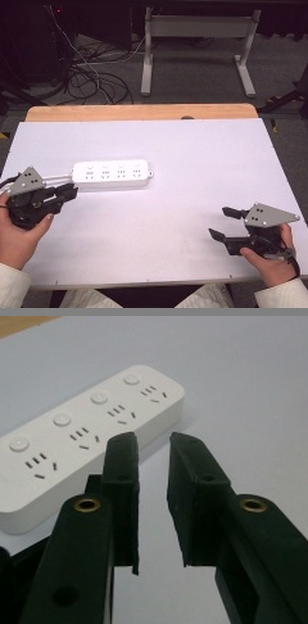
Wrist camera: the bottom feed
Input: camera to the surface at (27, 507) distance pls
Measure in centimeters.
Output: 20.5 cm
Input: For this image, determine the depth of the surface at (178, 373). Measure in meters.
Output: 0.371 m
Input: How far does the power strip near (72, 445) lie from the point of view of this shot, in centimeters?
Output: 24.0 cm
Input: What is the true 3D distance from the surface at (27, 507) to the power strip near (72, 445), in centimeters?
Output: 6.1 cm
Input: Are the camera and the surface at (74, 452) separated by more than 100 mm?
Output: Yes
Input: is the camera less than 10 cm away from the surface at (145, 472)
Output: No
